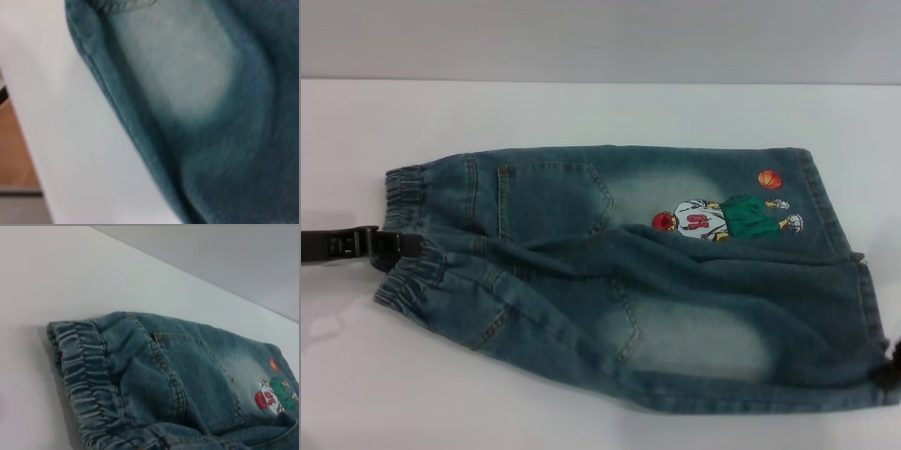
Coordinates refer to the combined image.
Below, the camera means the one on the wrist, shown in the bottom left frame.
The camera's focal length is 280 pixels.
**Question:** Which one is less deep in the scene, the spot at pixel (262, 427) or the spot at pixel (70, 377)?
**Answer:** spot at pixel (70, 377)

**Question:** Of the two, the spot at pixel (237, 265) and the shorts seen at (84, 385), which is closest to the camera?
**Answer:** shorts seen at (84, 385)

**Question:** is the spot at pixel (275, 309) further away than 300 mm from cam
**Answer:** Yes

**Question:** What distance separates the spot at pixel (90, 331) from the camera? (in mm) Number only.
**Answer:** 257

**Question:** The spot at pixel (187, 255) and the spot at pixel (166, 394): which is further from the camera?
**Answer:** spot at pixel (187, 255)

**Question:** Give me the direct distance from the spot at pixel (237, 265) to the spot at pixel (187, 255). (in mm) Number only.
**Answer:** 115

